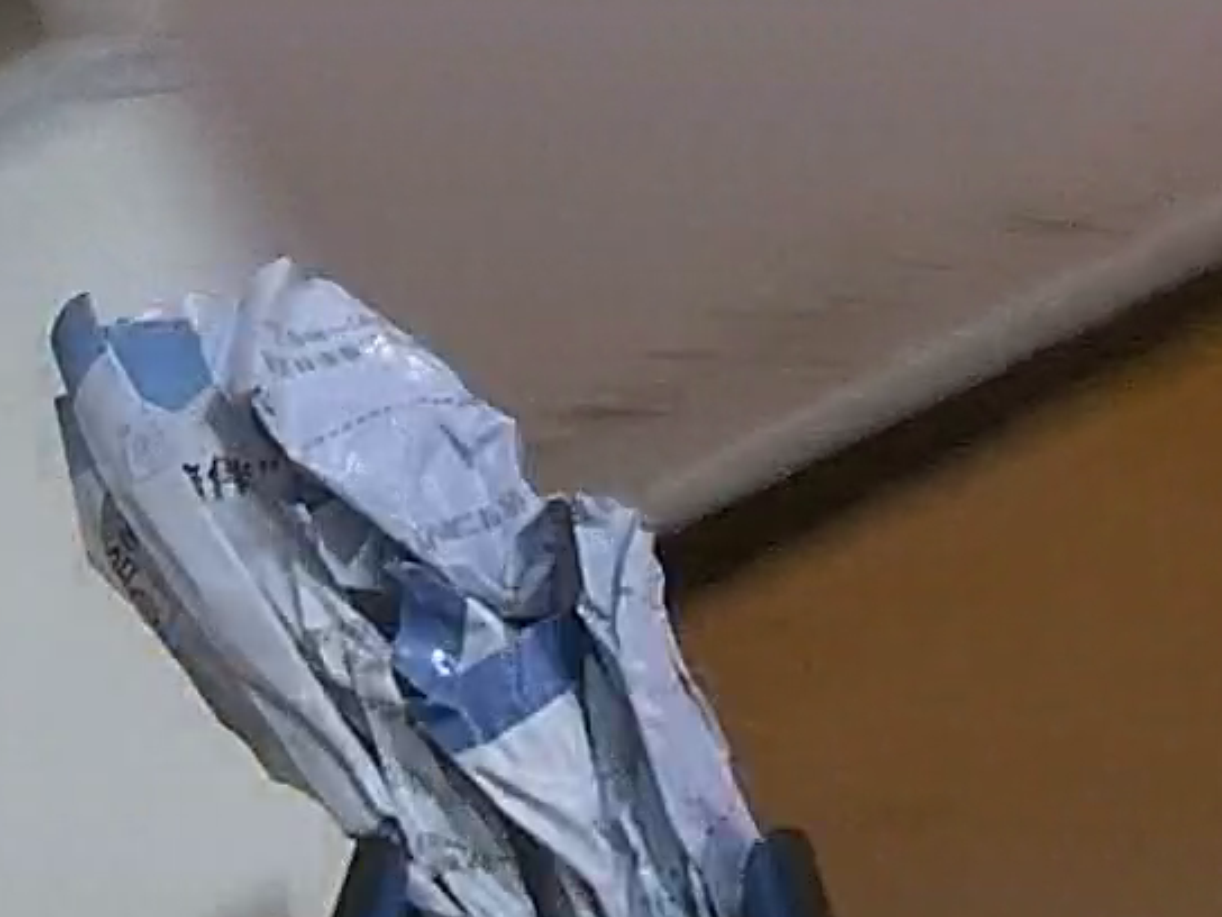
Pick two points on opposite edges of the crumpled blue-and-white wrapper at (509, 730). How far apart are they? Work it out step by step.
True size ≈ 3.6 cm
Edge pixels: (349, 838), (671, 623)
Size in pixels = sqrt((671 - 349)^2 + (838 - 623)^2) = 387 px
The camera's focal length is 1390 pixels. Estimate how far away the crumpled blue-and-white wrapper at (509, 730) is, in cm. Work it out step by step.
Depth = focal length * true size / size in pixels = 1390 * 3.6 / 387 = 12.9 cm
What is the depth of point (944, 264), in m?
0.973
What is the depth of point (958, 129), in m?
0.897
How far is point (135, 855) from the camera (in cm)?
21.6
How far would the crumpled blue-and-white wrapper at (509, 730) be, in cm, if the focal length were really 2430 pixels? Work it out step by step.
Depth = focal length * true size / size in pixels = 2430 * 3.6 / 387 = 22.6 cm
